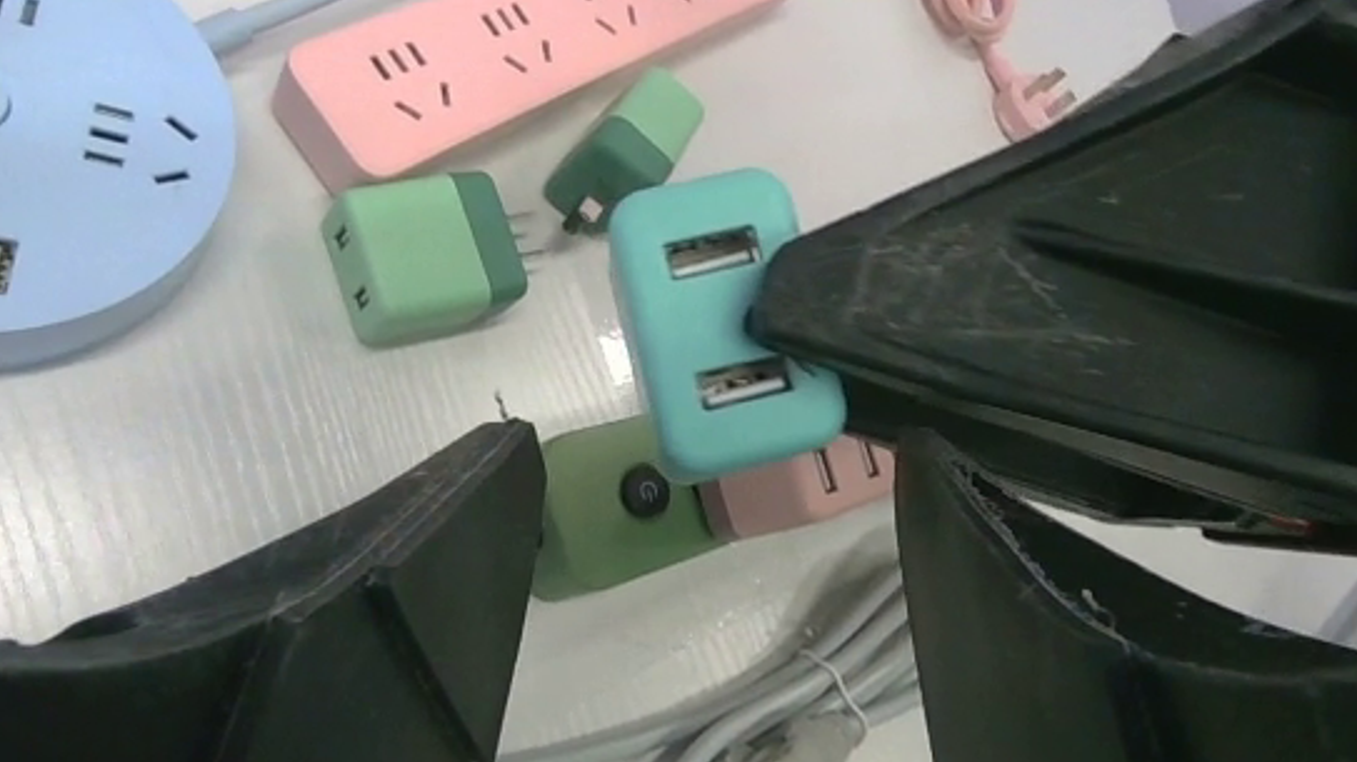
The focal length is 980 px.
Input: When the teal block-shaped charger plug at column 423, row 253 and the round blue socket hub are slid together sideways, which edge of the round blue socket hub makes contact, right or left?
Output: Right
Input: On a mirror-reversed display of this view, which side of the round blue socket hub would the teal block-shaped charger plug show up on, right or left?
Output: Left
